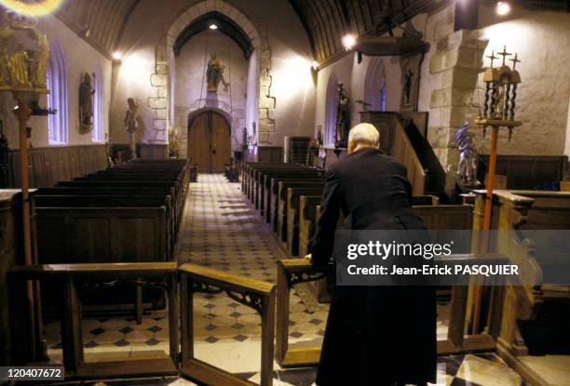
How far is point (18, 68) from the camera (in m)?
2.787
